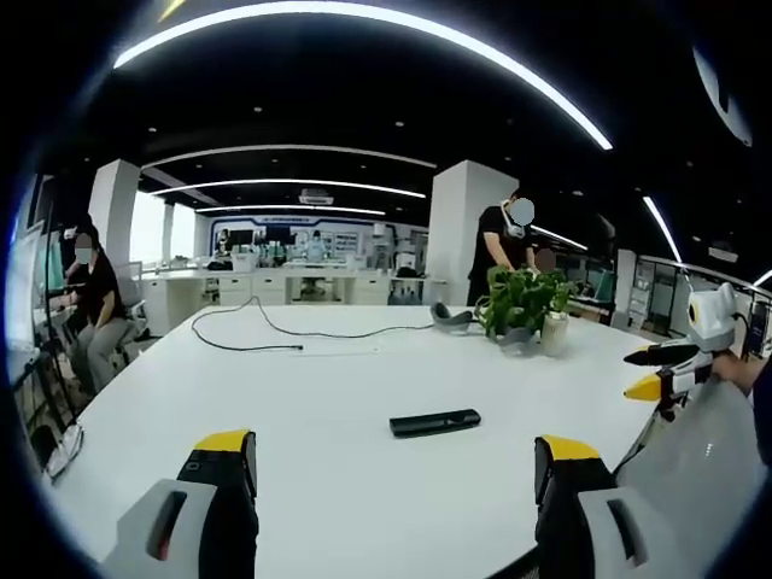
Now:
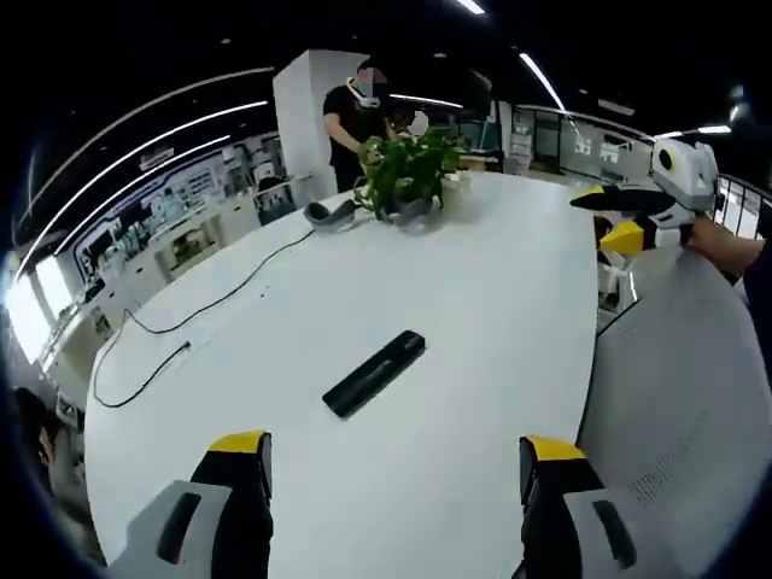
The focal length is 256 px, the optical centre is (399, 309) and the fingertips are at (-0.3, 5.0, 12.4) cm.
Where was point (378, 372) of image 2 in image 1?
[438, 423]
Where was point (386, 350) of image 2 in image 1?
[450, 414]
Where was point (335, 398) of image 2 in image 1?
[399, 424]
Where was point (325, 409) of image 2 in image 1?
[386, 428]
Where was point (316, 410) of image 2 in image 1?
[379, 427]
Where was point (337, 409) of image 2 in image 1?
[397, 430]
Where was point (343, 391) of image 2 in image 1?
[406, 422]
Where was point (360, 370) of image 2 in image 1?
[425, 417]
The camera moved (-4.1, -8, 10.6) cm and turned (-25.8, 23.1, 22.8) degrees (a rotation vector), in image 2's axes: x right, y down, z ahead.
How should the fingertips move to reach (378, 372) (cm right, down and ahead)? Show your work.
Same point in image 1: (438, 423)
Lens distortion: too large to triangulate
Estimated depth: about 30.3 cm
Right of the camera = (x - centre x) * depth / focal length = (378 - 399) * 30.3 / 256 = -2.5 cm
Down from the camera = (y - centre y) * depth / focal length = (372 - 309) * 30.3 / 256 = 7.5 cm
From the fingertips = (right, down, depth) - fingertips = (-2.5, 7.5, 30.3) - (-0.3, 5.0, 12.4) = (-2.2, 2.5, 17.9) cm
Would the fingertips close on that exact spot? no
